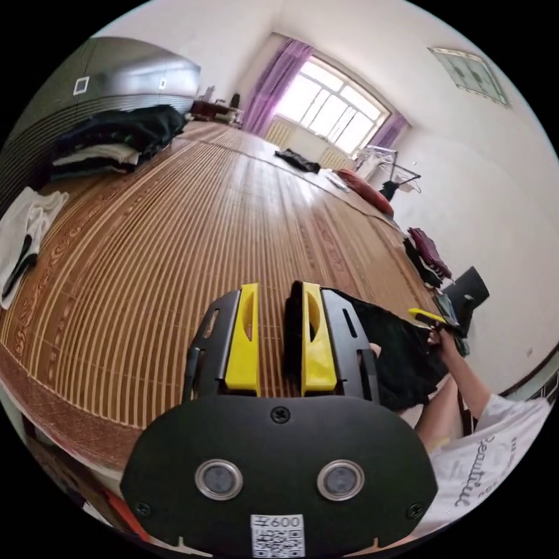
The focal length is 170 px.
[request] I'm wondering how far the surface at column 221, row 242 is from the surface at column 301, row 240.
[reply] Going straight from the surface at column 301, row 240 to the surface at column 221, row 242 covers 0.318 m.
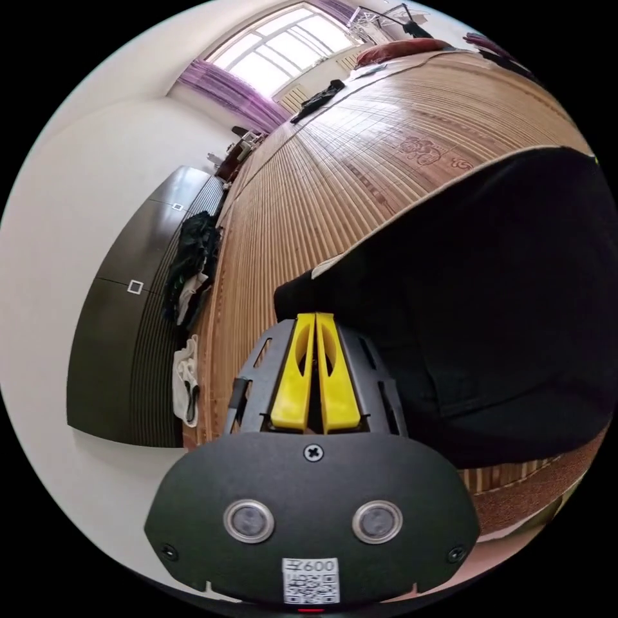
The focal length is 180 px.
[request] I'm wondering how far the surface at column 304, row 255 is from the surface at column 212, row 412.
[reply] Going straight from the surface at column 212, row 412 to the surface at column 304, row 255 covers 0.527 m.
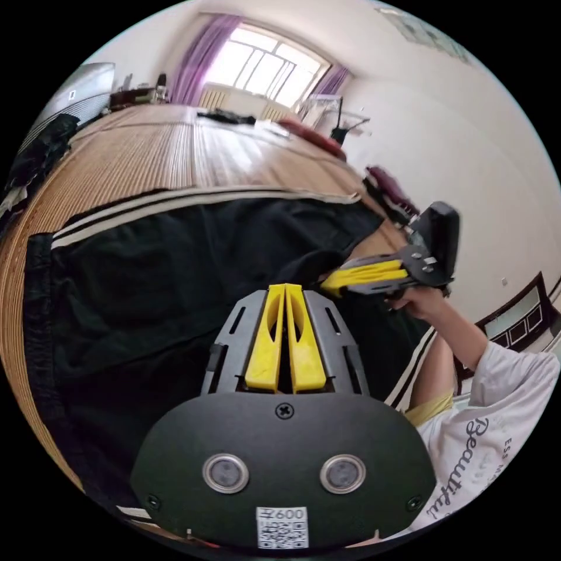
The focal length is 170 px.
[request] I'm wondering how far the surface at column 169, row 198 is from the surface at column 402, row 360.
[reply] Going straight from the surface at column 402, row 360 to the surface at column 169, row 198 covers 0.721 m.
